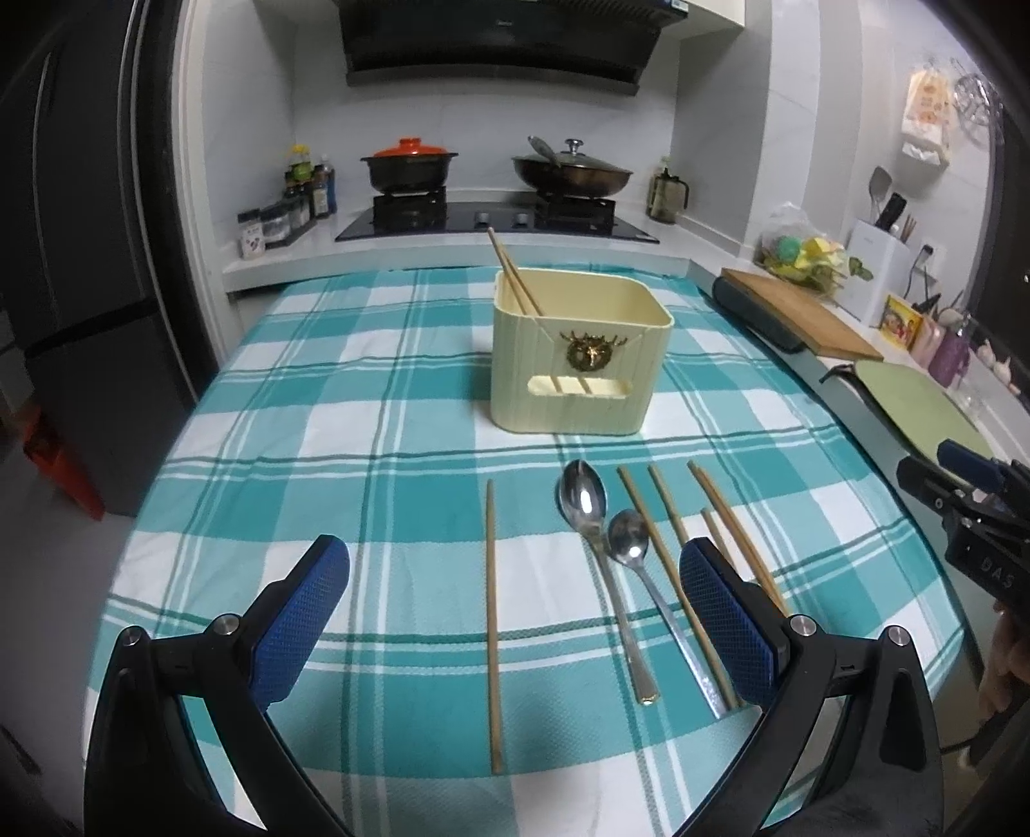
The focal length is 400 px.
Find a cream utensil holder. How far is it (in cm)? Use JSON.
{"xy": [606, 324], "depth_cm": 31.0}
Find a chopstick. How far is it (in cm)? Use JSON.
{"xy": [741, 539], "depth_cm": 29.2}
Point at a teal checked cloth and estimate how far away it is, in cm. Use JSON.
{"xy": [345, 420], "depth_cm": 38.3}
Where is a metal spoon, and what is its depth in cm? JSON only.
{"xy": [580, 489], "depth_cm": 30.8}
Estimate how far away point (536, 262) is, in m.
0.74
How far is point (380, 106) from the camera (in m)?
0.87
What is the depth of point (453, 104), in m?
0.91
